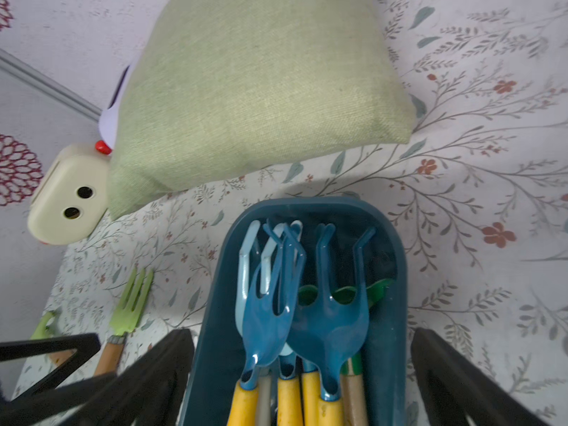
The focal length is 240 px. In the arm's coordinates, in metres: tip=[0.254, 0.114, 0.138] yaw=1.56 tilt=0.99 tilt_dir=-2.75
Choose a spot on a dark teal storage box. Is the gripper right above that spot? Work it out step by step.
Dark teal storage box: at (353, 215)
Going straight down, the gripper lands at: (381, 333)
Gap right in the picture ≈ -0.001 m
Gap up in the picture ≈ 0.080 m
Picture right, in the arm's axes = (cos(yaw), sin(yaw)) = (cos(1.56), sin(1.56)) = (0.011, 1.000)
Picture up, in the arm's axes = (-sin(yaw), cos(yaw)) = (-1.000, 0.011)
Move = gap right · picture right + gap up · picture up = -0.001 · (0.011, 1.000) + 0.080 · (-1.000, 0.011) = (-0.080, 0.000) m
Target = tip + move = (0.254, 0.114) + (-0.080, 0.000) = (0.174, 0.114) m
Length of the move = √((-0.080)² + 0.000²) = 0.080 m
Lined up (within 0.02 m)? 0.080 ≥ 0.02, so no
